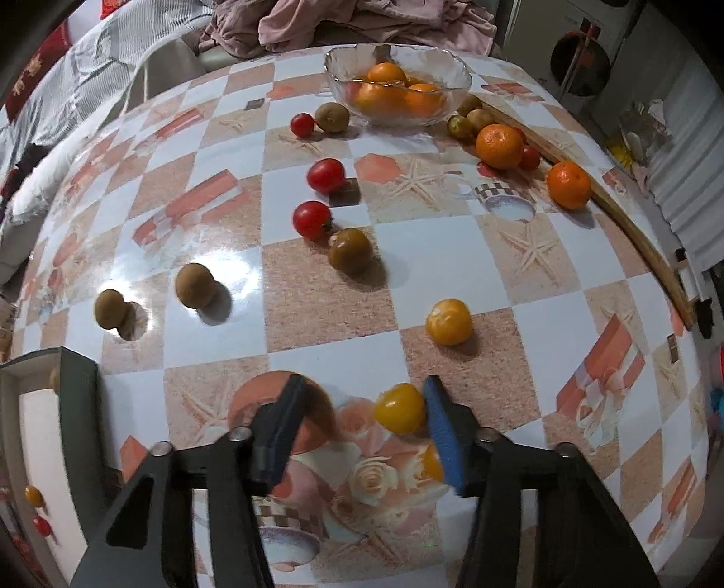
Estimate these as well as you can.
**Would the claim 'the red tomato at 325,176 sits to the left of the yellow tomato at 448,323 from the camera's view' be a mistake?**
no

**Told to pick the object farther left in the photo, which should the robot choose: the red tomato at 325,176 or the yellow tomato at 448,323?**
the red tomato

**Taking the top-left corner as the origin, which would have the minimum y pixel coordinate, the yellow tomato at 448,323 or the red tomato at 325,176?**
the red tomato

